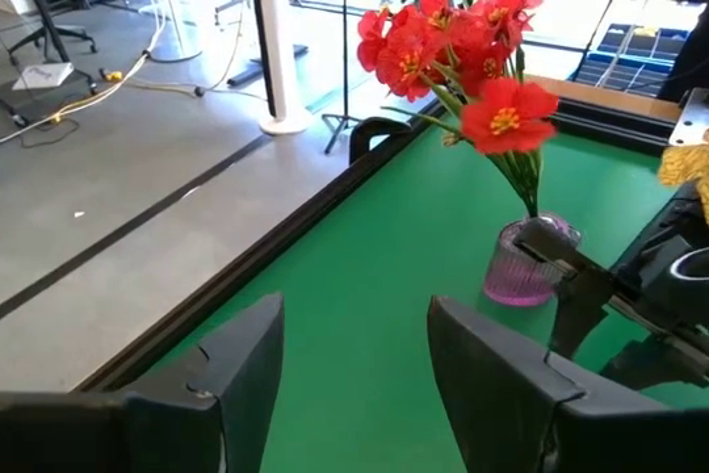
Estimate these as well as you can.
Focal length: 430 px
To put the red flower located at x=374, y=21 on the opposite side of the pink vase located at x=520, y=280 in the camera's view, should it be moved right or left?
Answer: right
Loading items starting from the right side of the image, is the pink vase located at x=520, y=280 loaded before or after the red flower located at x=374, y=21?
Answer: before
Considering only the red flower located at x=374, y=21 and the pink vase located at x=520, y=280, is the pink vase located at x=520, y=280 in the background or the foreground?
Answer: the background
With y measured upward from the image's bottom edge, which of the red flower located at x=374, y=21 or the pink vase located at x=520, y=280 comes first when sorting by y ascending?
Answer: the pink vase
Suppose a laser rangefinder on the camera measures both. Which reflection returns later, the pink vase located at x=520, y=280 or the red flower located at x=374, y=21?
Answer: the pink vase
